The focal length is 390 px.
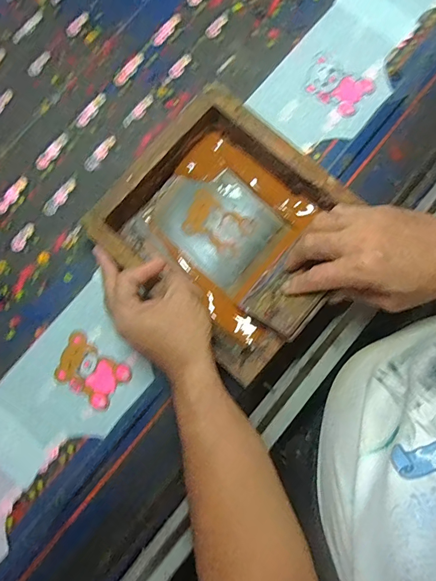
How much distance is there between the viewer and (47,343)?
475 millimetres

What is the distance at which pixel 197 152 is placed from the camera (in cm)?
50.2

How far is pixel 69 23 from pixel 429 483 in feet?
2.20

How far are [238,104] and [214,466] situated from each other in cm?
39.8

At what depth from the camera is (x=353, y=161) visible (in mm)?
503

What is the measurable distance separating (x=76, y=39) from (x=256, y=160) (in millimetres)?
308

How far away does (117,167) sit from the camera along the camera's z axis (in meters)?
0.51

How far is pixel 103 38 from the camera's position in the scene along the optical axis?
0.54 metres

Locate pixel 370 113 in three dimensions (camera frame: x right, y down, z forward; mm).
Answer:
(196, -228, 507)

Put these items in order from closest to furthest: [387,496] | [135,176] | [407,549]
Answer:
[407,549] < [387,496] < [135,176]

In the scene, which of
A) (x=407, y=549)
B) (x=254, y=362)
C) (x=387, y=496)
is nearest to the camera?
(x=407, y=549)

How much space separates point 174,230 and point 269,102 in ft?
0.67

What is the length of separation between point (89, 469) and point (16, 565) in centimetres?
13.3

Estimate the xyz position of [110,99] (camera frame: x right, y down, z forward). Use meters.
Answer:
(-0.142, -0.254, 0.525)

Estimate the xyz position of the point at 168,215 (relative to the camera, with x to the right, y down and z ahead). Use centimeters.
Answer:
(-6.2, -9.4, 49.2)

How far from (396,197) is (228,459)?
1.240 ft

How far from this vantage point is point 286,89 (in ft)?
1.67

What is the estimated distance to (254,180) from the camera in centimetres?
49.4

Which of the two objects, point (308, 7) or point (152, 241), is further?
point (308, 7)

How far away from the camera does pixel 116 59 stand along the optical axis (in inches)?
21.20

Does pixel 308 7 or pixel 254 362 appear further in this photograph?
pixel 308 7

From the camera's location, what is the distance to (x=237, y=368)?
0.42 m

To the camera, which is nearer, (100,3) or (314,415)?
(314,415)
